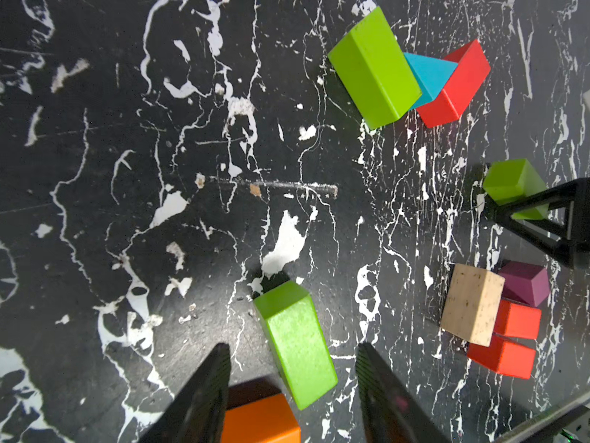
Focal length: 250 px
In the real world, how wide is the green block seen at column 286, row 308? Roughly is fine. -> 3 cm
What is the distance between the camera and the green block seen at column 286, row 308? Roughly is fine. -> 14 cm
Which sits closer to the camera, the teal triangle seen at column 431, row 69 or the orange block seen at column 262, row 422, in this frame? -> the orange block
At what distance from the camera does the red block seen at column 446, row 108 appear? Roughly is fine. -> 19 cm
